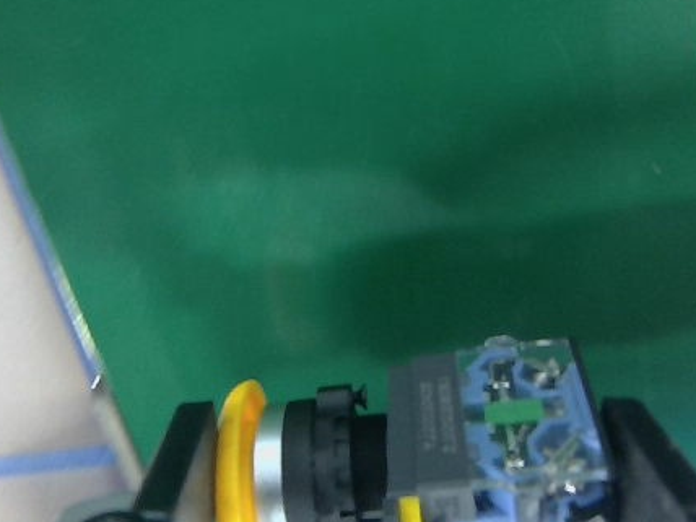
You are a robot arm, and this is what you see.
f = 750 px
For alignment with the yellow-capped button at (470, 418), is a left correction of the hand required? no
